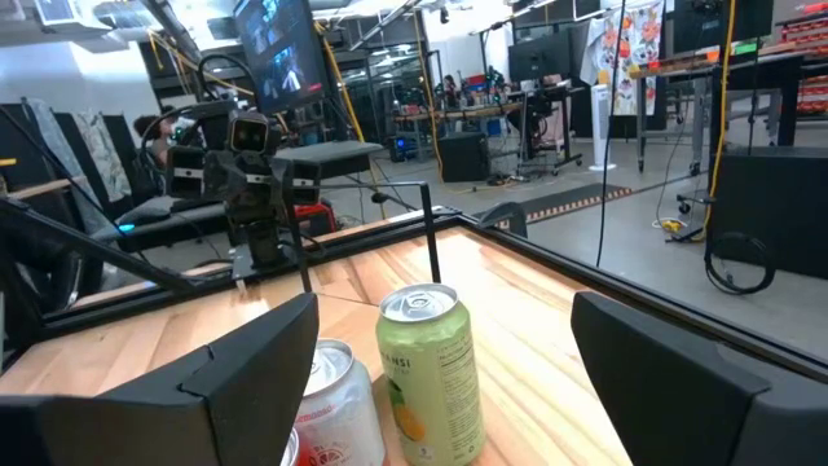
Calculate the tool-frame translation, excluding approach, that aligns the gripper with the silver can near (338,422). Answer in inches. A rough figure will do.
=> left 2 / down 4
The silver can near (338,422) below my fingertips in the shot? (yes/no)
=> Yes
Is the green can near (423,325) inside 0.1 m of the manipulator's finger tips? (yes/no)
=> No
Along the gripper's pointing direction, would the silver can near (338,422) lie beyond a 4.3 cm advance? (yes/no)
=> Yes
